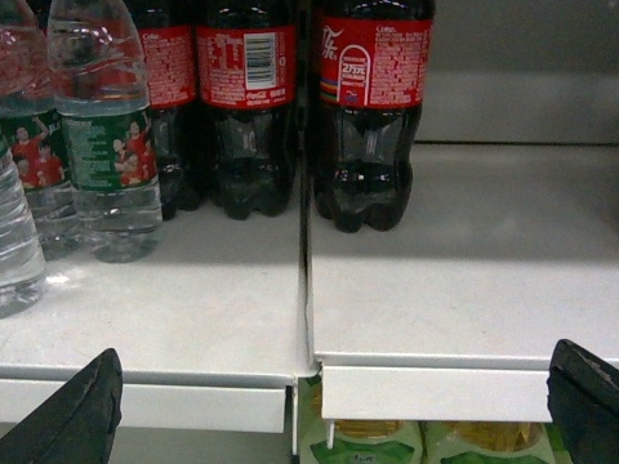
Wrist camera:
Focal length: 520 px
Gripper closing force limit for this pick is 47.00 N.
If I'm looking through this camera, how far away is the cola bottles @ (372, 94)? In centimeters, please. 36.5
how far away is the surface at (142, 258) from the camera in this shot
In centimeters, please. 39.1
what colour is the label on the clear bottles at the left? The label is mostly green.
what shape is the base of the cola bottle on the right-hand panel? rounded with several lobed feet
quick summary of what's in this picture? Cola bottles and clear bottles stand on a white shelf, with dark gripper fingers at the lower corners and green packages below.
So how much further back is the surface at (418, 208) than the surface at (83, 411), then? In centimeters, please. 38.3
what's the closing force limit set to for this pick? The closing force limit is 47.00 N.
